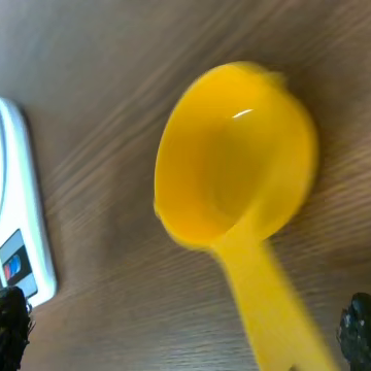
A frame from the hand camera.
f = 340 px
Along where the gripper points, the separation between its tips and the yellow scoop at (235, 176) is 6.3 cm.
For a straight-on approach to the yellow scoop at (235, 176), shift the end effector 2.0 cm to the right and 1.4 cm up.
